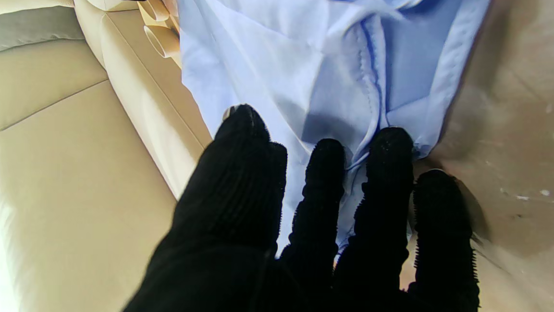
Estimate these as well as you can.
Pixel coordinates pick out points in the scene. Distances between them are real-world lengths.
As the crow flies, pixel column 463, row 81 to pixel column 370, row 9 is 1.7 in.
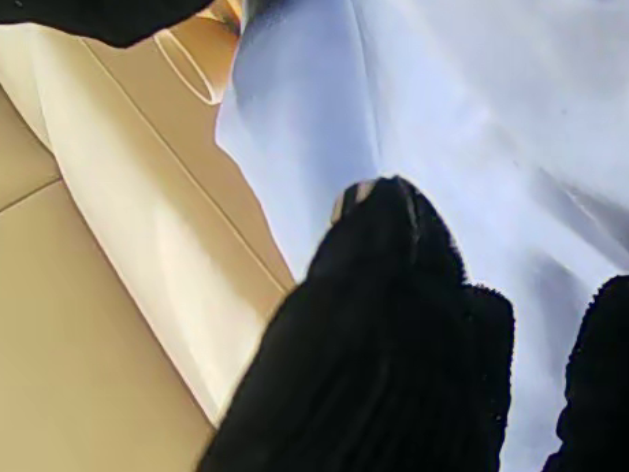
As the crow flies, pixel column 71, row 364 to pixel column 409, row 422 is 18.1 in.
